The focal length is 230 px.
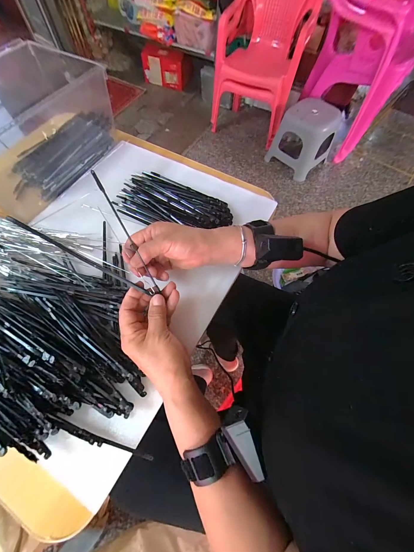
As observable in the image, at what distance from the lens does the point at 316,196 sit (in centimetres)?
146.7

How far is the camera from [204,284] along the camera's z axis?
1.205 ft

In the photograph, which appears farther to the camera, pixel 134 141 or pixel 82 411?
pixel 134 141

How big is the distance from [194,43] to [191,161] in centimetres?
186.7

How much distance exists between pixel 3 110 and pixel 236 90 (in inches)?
52.73

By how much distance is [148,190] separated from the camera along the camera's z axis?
0.430 metres

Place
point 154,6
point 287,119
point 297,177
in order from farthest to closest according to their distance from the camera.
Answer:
1. point 154,6
2. point 297,177
3. point 287,119

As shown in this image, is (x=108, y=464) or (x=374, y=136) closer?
(x=108, y=464)

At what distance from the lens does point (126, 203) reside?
42.7 cm

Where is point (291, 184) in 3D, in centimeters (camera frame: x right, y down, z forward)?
(52.7, -57.6, 150.0)

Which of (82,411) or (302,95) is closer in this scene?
(82,411)

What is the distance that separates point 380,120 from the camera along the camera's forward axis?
1639 millimetres

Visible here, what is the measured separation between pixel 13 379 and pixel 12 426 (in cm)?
5.2

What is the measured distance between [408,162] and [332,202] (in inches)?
27.64

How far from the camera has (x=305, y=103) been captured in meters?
1.370

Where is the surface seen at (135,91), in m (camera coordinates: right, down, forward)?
(-0.630, -1.597, 2.027)

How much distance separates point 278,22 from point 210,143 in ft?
2.300

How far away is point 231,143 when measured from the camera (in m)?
1.689

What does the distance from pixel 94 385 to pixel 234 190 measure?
1.311 feet

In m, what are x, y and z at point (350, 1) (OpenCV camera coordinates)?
(0.764, -1.474, 1.312)

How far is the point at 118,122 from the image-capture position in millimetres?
1867

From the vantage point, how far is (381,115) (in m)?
1.616

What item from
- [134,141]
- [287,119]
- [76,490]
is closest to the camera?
[76,490]
